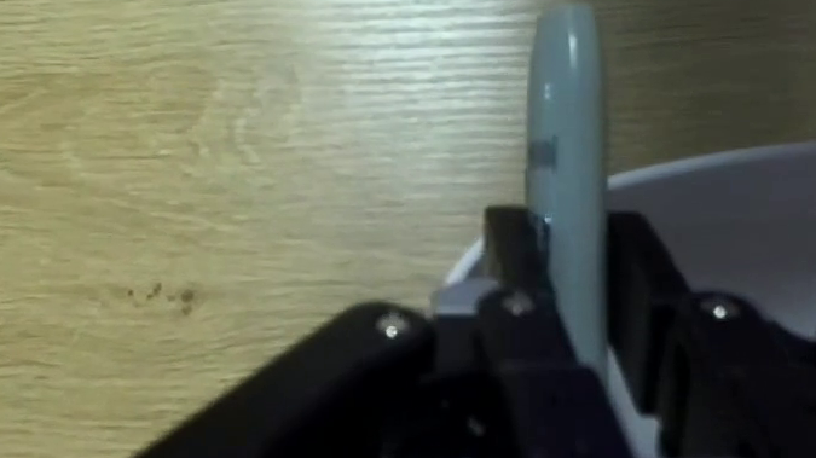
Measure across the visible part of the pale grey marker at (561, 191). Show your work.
True size ~ 1.5 cm
Edge pixels: (526, 192), (604, 191)
Size in the image = sqrt((604 - 526)**2 + (192 - 191)**2) = 78 px
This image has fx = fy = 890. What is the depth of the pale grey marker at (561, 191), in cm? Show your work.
Depth = focal length * true size / size in the image = 890 * 1.5 / 78 = 17.1 cm
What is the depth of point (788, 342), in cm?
12.5
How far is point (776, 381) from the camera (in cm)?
10.2
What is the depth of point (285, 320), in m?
0.27
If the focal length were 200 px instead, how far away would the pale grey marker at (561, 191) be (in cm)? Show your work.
Depth = focal length * true size / size in the image = 200 * 1.5 / 78 = 3.8 cm
